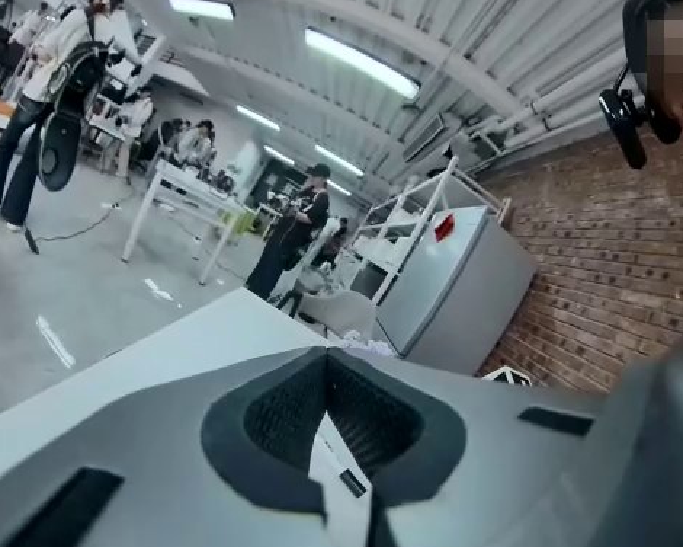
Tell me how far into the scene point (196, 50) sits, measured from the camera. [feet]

Somewhere near 7 feet.

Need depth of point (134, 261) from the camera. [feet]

The camera is 5 feet from point (134, 261).

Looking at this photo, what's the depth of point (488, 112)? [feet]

Estimated at 5 feet.

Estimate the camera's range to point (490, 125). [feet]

I'd say 5 feet.

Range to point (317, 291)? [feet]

Estimated at 10 feet.

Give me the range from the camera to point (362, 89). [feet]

About 8 feet from the camera.

